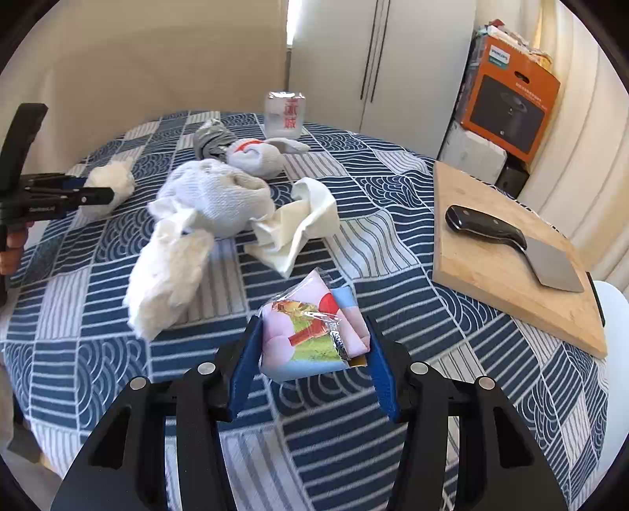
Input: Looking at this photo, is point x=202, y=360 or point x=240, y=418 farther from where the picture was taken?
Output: That's point x=202, y=360.
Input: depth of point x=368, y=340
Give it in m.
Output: Point x=368, y=340 sits about 0.098 meters away.
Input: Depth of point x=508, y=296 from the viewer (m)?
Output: It's roughly 0.163 meters from the lens.
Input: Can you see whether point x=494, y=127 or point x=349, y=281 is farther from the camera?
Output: Point x=494, y=127 is further away.
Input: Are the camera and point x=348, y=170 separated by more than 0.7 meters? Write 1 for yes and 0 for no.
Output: 0
